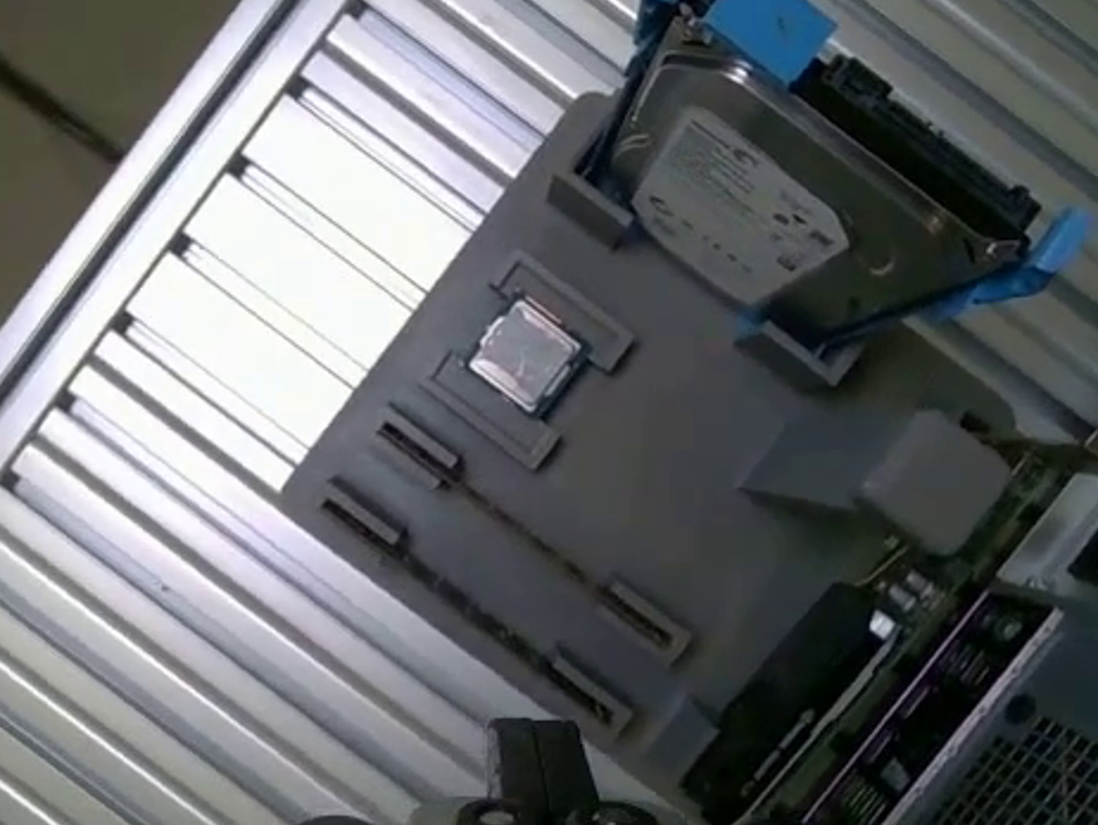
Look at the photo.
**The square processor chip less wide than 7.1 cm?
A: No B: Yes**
B

